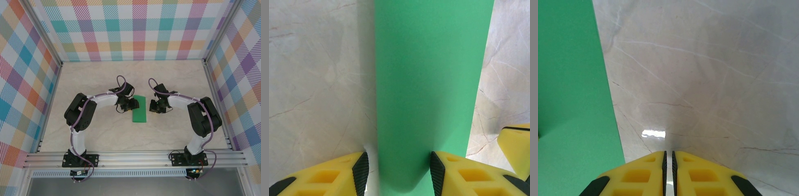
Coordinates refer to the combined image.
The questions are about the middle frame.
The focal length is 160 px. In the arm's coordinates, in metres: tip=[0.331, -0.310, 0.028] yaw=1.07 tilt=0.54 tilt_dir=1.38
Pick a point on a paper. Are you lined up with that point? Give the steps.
Paper: at (428, 81)
Going straight down, the gripper lands at: (395, 155)
Offset right in the image ≈ 0.021 m
Offset up in the image ≈ 0.042 m
Image right, in the arm's axes = (cos(yaw), sin(yaw)) = (cos(1.07), sin(1.07)) = (0.480, 0.877)
Image up, in the arm's axes = (-sin(yaw), cos(yaw)) = (-0.877, 0.480)
Move = offset right × image right + offset up × image up = 0.021 × (0.480, 0.877) + 0.042 × (-0.877, 0.480) = (-0.027, 0.039) m
New position = tip + move = (0.331, -0.310) + (-0.027, 0.039) = (0.304, -0.271) m
Distance to move = √((-0.027)² + 0.039²) = 0.047 m
Lined up (within 0.02 m)? 0.047 ≥ 0.02, so no
